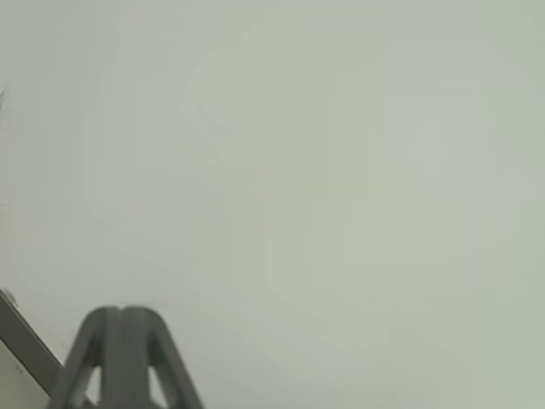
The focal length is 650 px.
<question>camera to point column 352, row 408 distance pls
A: 389 mm
B: 769 mm</question>
<answer>B</answer>
<question>Compute the depth of point column 210, row 80 in camera coordinates.
A: 560 mm
B: 995 mm</question>
<answer>A</answer>
<question>camera to point column 192, row 21 distance pls
A: 2439 mm
B: 533 mm
C: 5214 mm
D: 1141 mm</question>
<answer>B</answer>
<question>Work out which of point column 58, row 283 and point column 450, row 134 is closer to the camera.
A: point column 58, row 283
B: point column 450, row 134</question>
<answer>B</answer>
